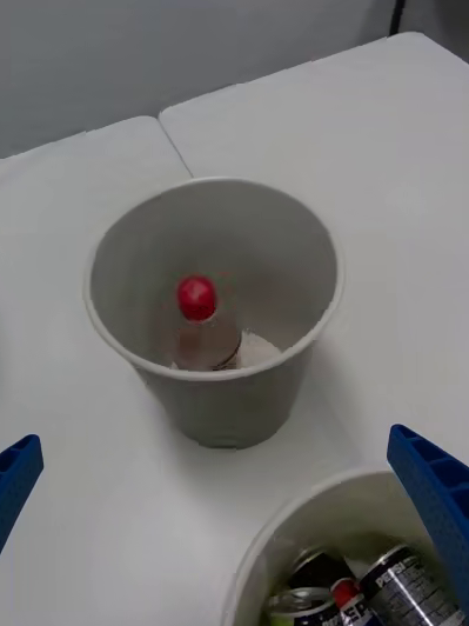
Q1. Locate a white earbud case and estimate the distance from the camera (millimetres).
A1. not in this picture

Q2. Is there a can in this image?
A2. yes

Q3. What depth would a depth sensor at the camera report for the spot at (316, 426)? I need it in millimetres.
A3. 525mm

